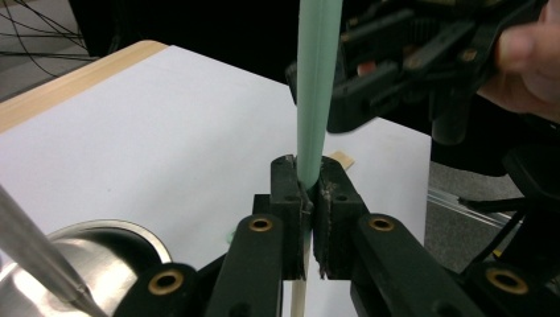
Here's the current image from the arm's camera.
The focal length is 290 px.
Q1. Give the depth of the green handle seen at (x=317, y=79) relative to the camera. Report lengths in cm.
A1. 6.7 centimeters

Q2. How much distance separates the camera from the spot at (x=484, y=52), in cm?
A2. 12.8 centimeters

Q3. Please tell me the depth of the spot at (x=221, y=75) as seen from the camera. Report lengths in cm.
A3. 51.2 centimeters

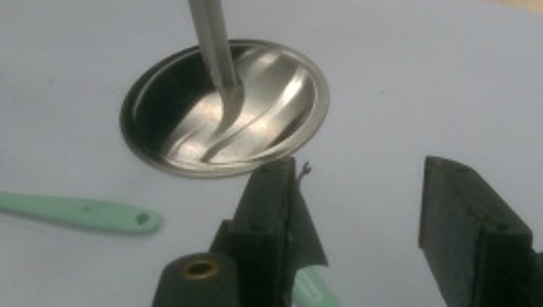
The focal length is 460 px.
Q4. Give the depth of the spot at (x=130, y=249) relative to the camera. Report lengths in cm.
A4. 26.0 centimeters

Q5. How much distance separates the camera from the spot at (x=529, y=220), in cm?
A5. 24.5 centimeters

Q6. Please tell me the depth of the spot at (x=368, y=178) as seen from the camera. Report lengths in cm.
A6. 27.7 centimeters

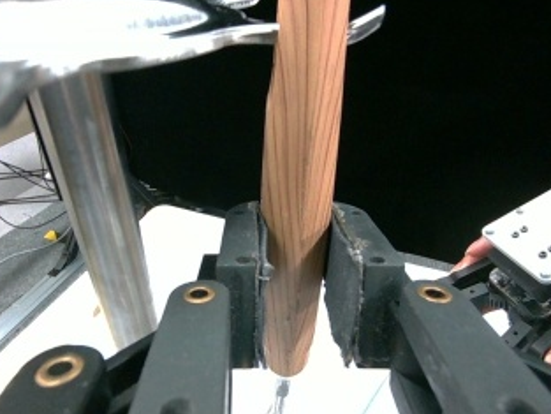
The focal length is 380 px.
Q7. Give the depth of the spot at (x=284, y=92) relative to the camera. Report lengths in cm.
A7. 8.2 centimeters

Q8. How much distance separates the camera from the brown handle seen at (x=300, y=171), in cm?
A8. 8.8 centimeters

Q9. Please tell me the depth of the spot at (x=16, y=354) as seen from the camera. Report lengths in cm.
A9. 46.3 centimeters

